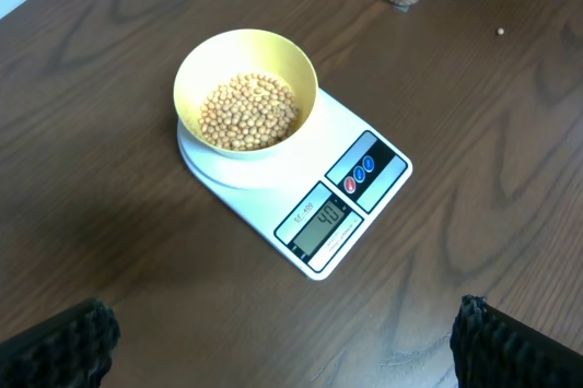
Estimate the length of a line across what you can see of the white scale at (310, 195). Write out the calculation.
Real span ~ 15.0 cm
Edges: (239, 214), (336, 101)
Span in pixels = sqrt((336 - 239)**2 + (214 - 101)**2) = 149 px
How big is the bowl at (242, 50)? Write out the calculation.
Real span ~ 11.9 cm
Edges: (174, 94), (317, 94)
Span in pixels = 317 - 174 = 143 px
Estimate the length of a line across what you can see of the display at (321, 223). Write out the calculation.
Real span ~ 5.3 cm
Edges: (300, 249), (337, 206)
Span in pixels = sqrt((337 - 300)**2 + (249 - 206)**2) = 57 px
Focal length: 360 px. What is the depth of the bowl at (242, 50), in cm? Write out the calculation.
Depth = focal length * real span / span in pixels = 360 * 11.9 / 143 = 30.0 cm
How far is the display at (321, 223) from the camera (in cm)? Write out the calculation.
Depth = focal length * real span / span in pixels = 360 * 5.3 / 57 = 33.5 cm
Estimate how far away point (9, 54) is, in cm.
40.2
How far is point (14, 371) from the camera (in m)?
0.06
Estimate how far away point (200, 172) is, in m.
0.33
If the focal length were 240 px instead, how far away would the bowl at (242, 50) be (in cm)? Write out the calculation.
Depth = focal length * real span / span in pixels = 240 * 11.9 / 143 = 20.0 cm
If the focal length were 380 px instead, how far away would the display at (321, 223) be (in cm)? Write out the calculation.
Depth = focal length * real span / span in pixels = 380 * 5.3 / 57 = 35.3 cm
